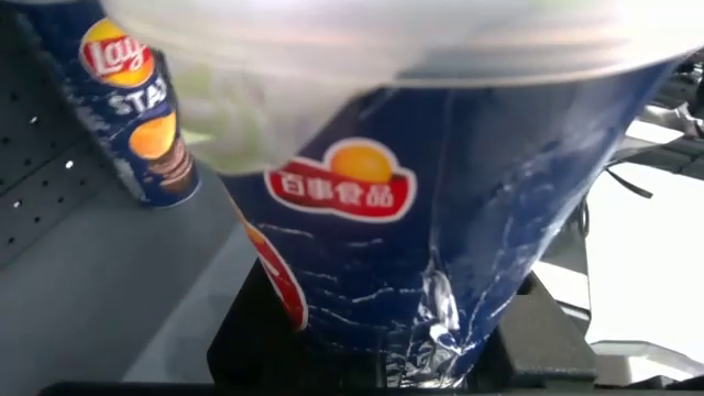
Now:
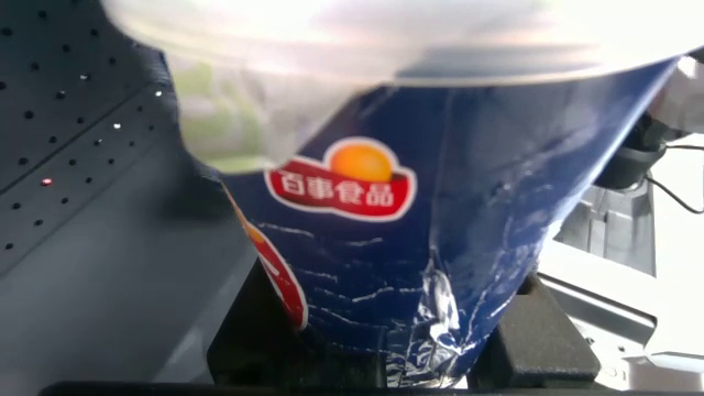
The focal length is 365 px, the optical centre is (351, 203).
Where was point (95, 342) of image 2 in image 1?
[70, 346]
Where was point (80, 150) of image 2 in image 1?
[54, 171]
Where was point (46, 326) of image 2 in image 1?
[21, 335]
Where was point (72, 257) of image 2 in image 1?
[45, 271]
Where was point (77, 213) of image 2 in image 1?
[49, 231]
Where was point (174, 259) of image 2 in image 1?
[145, 267]
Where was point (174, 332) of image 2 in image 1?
[146, 333]
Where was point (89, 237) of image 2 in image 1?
[62, 252]
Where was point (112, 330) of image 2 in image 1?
[87, 334]
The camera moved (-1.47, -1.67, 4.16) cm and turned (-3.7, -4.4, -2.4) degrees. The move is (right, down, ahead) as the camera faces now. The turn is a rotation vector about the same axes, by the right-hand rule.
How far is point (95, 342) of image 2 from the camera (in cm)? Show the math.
Match in image 1: (70, 346)
Lens distortion: small
With the camera's turn undone = (70, 346) rotated by (3.7, 4.4, 2.4) degrees = (113, 302)
Parallax in y = 302 − 342 = -40 px
Pixels from centre = 302 − 203 = 99 px
Depth = (focal length × move down − pixels from centre × move ahead) ÷ parallax = (365 × (-1.67) − 99 × 4.16) ÷ (-40) = (-609.55 − 411.84) ÷ (-40) = -1021.39 ÷ (-40) = 25.5 cm
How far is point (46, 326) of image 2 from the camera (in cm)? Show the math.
Match in image 1: (21, 335)
Lens distortion: small
With the camera's turn undone = (21, 335) rotated by (3.7, 4.4, 2.4) degrees = (70, 290)
Parallax in y = 290 − 326 = -36 px
Pixels from centre = 290 − 203 = 87 px
Depth = (focal length × move down − pixels from centre × move ahead) ÷ parallax = (365 × (-1.67) − 87 × 4.16) ÷ (-36) = (-609.55 − 361.92) ÷ (-36) = -971.47 ÷ (-36) = 27.0 cm
